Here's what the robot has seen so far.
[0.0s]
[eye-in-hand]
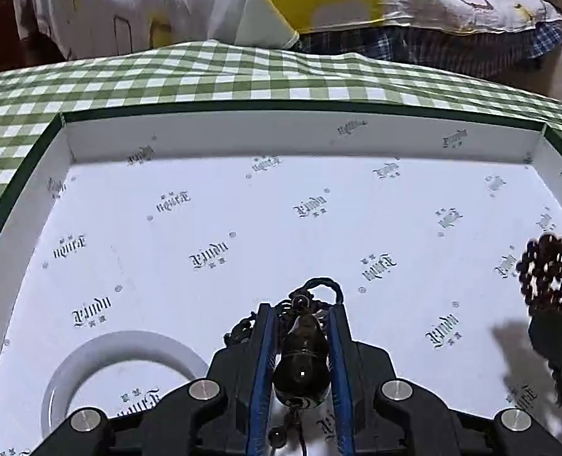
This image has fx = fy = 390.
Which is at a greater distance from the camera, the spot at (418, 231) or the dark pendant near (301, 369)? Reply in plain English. I think the spot at (418, 231).
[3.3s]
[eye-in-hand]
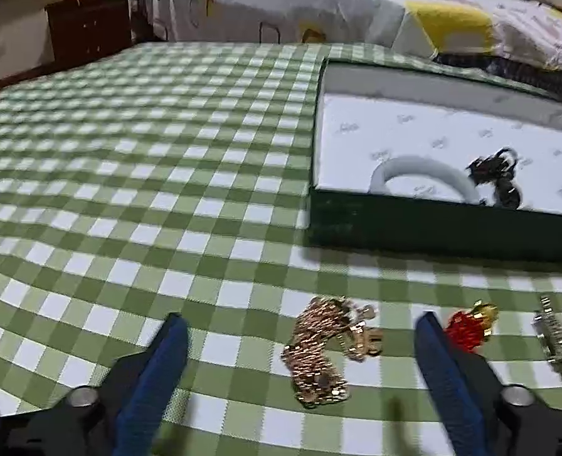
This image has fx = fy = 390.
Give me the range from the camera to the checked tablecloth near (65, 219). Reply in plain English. It's 208 millimeters away.
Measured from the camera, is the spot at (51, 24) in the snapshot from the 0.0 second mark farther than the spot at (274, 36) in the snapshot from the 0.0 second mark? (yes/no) Yes
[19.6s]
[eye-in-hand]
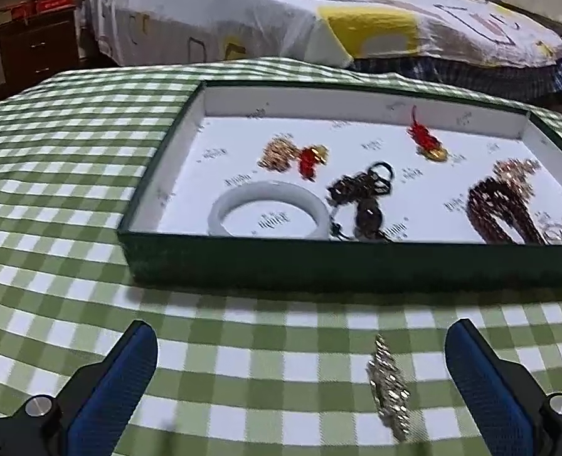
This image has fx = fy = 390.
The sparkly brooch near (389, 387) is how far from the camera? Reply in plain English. Looks like 144 millimeters.
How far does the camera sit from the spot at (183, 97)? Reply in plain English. Estimated at 389 millimeters.
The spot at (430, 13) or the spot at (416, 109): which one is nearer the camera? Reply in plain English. Going with the spot at (416, 109).
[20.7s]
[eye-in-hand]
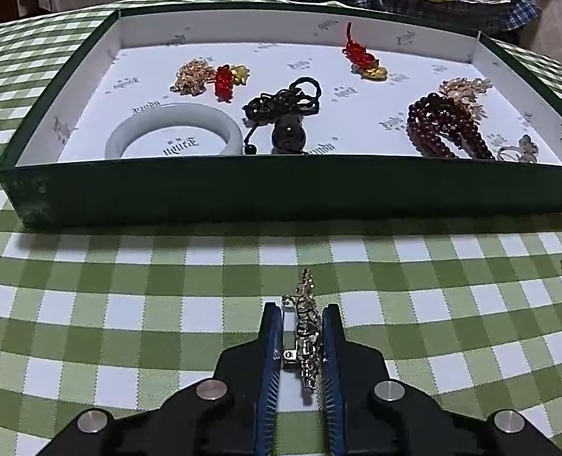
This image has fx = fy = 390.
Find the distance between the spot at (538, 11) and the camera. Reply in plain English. It's roughly 1115 millimeters from the lens.
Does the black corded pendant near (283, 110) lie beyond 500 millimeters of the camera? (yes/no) No
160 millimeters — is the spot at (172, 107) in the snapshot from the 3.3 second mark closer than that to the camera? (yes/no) No
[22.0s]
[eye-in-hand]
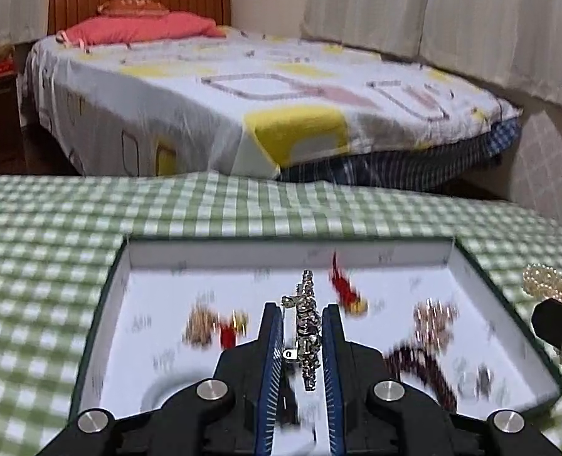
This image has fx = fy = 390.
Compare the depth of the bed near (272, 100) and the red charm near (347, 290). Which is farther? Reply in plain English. Probably the bed.
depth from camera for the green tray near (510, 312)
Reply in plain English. Roughly 286 millimeters from the viewpoint.
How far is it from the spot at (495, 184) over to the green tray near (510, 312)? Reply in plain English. I get 1603 millimeters.
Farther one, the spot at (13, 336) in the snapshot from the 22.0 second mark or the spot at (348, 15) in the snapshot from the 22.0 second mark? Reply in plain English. the spot at (348, 15) in the snapshot from the 22.0 second mark
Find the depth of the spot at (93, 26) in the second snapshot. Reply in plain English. Its depth is about 1664 millimeters.
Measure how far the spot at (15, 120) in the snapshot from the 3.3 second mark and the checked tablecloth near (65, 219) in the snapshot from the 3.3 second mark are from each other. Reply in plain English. roughly 219 millimeters
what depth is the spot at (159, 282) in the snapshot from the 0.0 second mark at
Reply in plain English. That's 162 millimeters.
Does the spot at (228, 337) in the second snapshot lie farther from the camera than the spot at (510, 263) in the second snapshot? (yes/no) No
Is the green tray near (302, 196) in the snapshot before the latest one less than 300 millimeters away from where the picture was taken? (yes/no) Yes
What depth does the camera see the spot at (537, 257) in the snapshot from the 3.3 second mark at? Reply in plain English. The depth is 183 millimeters.
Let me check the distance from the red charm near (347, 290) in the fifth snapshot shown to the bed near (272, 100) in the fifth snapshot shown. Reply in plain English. It comes to 459 millimeters.
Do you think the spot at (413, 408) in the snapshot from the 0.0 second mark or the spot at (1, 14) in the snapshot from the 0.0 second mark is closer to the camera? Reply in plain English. The spot at (413, 408) in the snapshot from the 0.0 second mark is the nearer one.
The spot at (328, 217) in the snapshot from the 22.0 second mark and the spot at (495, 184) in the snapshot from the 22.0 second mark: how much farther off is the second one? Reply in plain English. Around 1202 millimeters deeper.
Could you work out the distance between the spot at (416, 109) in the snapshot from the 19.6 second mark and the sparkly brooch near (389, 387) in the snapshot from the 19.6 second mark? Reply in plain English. Close to 273 millimeters.
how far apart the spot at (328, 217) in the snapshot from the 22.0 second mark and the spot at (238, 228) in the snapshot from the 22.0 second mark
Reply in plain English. Close to 101 millimeters.
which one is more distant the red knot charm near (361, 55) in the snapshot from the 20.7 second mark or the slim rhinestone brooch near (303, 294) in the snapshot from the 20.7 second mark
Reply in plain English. The farther one is the red knot charm.
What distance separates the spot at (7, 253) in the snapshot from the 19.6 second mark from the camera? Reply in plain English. Around 200 millimeters.
